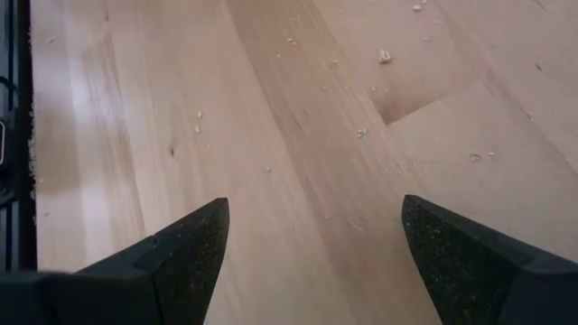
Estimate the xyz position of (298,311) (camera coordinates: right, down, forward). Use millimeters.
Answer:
(4, 57, 113)

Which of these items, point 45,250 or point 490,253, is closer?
point 490,253

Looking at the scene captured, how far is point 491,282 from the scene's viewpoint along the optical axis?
0.065m

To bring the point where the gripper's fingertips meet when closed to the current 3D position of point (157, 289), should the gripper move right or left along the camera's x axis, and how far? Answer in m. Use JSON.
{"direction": "left", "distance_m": 0.037}

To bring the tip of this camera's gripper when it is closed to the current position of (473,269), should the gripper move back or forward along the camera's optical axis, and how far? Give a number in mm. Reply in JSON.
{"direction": "back", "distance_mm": 39}

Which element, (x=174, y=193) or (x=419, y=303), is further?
(x=174, y=193)

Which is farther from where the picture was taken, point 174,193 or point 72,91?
point 72,91

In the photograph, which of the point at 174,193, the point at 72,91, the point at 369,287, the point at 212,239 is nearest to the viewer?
the point at 212,239

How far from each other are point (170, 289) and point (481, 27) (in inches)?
5.73

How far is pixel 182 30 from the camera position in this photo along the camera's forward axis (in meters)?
0.196

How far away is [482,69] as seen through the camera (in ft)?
0.379

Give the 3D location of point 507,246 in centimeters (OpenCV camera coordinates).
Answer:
(5.0, 1.9, 6.6)

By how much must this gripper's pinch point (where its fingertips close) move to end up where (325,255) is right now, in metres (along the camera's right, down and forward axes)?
(0.004, 0.018, 0.007)

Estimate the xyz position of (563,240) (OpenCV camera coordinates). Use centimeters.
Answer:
(8.8, 2.5, 9.3)

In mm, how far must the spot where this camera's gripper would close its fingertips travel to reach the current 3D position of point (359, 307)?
38

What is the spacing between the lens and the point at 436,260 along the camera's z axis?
8.5 cm

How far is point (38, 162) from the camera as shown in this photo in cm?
22.2

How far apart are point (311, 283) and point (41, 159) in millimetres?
230

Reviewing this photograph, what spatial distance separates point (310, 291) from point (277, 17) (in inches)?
5.59

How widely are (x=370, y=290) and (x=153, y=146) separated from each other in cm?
14.4

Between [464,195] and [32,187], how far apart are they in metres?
0.277

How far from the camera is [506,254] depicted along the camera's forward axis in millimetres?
63

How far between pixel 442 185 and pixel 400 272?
1.40 inches

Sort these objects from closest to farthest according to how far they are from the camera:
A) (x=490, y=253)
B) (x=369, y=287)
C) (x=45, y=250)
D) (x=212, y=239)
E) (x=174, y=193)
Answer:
(x=490, y=253) < (x=212, y=239) < (x=369, y=287) < (x=174, y=193) < (x=45, y=250)

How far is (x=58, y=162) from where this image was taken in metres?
0.211

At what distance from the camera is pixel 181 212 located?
0.496 ft

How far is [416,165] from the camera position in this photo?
115 mm
